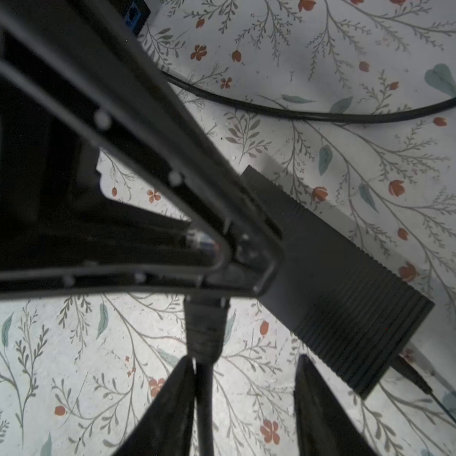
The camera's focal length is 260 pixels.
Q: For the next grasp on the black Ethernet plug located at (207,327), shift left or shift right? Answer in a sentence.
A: Relative to the gripper, the black Ethernet plug located at (207,327) is on the left.
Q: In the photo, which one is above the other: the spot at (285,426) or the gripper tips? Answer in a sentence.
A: The gripper tips appear above the spot at (285,426) in the photo.
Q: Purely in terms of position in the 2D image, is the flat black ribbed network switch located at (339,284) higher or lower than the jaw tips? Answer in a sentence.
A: The flat black ribbed network switch located at (339,284) is higher in the 2D image.
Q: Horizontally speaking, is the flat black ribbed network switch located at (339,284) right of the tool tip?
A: Yep
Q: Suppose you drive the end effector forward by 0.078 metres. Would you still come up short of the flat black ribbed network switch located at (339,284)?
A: Nope
